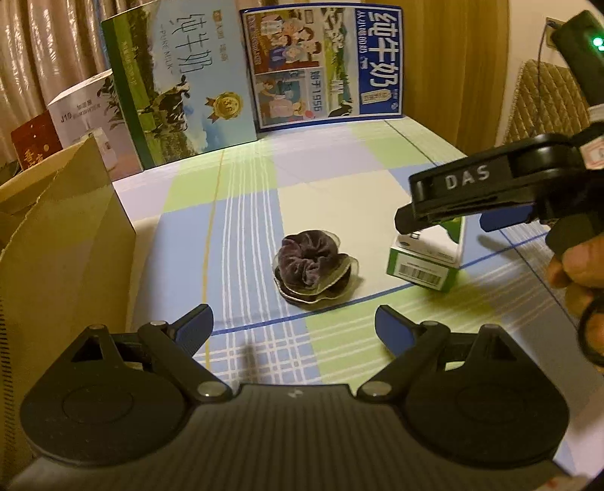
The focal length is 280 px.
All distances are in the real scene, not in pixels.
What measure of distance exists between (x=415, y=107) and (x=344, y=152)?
0.354 m

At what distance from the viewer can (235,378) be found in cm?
16.9

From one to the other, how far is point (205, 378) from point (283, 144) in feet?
1.336

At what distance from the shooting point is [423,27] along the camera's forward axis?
45.2 centimetres

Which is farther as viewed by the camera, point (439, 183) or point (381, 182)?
point (381, 182)

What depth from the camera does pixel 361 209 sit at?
11.35 inches

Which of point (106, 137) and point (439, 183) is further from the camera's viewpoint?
point (106, 137)

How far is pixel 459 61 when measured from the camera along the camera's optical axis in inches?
20.52

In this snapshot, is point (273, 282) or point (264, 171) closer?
point (273, 282)

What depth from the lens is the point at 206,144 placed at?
16.79 inches

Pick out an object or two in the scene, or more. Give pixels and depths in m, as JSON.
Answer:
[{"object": "open cardboard box", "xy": [63, 241], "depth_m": 0.138}, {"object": "dark velvet scrunchie", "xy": [312, 262], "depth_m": 0.195}, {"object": "checked tablecloth", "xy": [245, 212], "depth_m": 0.304}]

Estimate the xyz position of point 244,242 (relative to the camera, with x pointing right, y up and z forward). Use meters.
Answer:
(-0.048, -0.003, 0.267)

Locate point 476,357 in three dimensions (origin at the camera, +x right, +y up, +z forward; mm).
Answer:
(54, -35, 65)

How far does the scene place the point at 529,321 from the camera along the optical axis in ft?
0.538

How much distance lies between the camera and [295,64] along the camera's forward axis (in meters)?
0.403

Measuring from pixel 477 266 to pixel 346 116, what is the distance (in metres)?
0.367

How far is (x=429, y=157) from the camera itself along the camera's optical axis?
36.3 cm

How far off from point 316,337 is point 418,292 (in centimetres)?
8.9
